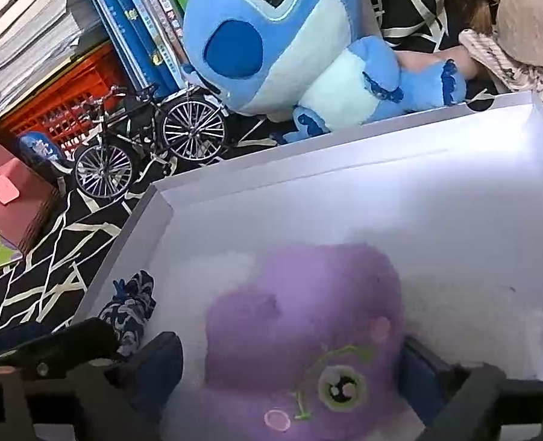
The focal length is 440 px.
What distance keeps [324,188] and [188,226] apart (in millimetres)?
111

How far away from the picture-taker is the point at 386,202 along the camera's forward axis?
0.879ft

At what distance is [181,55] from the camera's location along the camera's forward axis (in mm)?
422

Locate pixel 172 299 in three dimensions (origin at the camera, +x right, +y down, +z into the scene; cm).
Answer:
(-6.6, 5.2, 29.1)

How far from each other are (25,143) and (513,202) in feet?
1.824

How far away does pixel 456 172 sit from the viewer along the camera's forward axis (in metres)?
0.261

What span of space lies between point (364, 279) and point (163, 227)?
0.821ft

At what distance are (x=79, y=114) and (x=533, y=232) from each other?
463 mm

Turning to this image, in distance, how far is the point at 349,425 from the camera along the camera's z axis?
0.444ft

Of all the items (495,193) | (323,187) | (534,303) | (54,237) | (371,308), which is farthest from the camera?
(54,237)

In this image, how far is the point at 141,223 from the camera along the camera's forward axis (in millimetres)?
340

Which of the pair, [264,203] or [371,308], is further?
[264,203]

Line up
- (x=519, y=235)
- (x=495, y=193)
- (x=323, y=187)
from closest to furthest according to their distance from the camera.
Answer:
(x=519, y=235)
(x=495, y=193)
(x=323, y=187)

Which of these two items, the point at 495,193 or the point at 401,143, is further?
the point at 401,143

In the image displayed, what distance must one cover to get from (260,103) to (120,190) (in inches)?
8.53

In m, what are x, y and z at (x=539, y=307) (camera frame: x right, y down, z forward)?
(0.119, 0.038, 0.173)

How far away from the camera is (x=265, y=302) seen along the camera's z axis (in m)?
0.137

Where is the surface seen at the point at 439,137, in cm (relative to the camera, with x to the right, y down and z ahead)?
(10.8, -5.4, 27.3)

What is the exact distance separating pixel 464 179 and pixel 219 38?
18.0 centimetres

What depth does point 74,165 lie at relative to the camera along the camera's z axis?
0.488 metres

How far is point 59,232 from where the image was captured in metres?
0.467

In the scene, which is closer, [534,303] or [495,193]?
[534,303]

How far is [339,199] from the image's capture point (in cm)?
28.7
